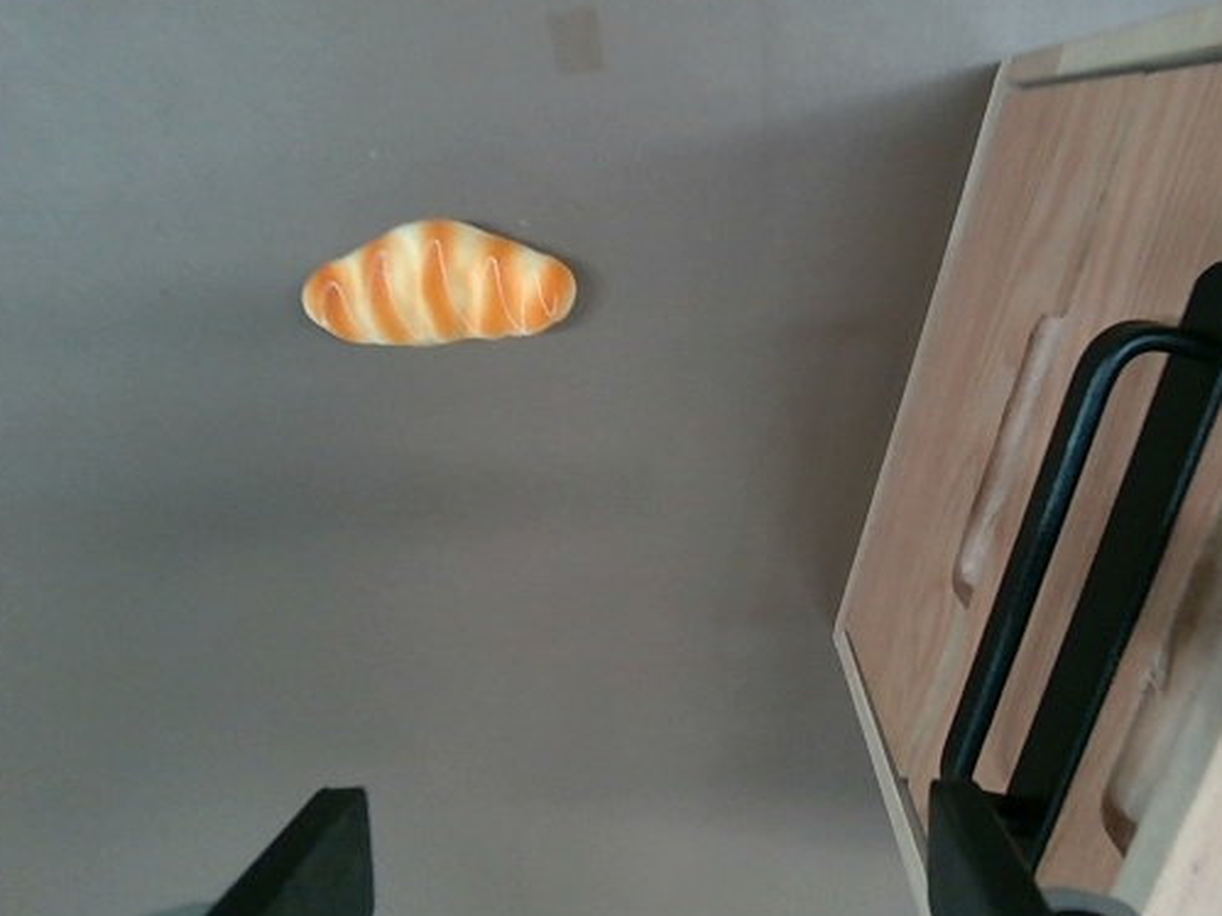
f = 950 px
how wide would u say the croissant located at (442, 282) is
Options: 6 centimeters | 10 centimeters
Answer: 6 centimeters
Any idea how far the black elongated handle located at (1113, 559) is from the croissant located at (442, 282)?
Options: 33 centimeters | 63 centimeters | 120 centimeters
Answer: 33 centimeters
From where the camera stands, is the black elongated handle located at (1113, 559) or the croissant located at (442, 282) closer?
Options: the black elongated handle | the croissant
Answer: the black elongated handle
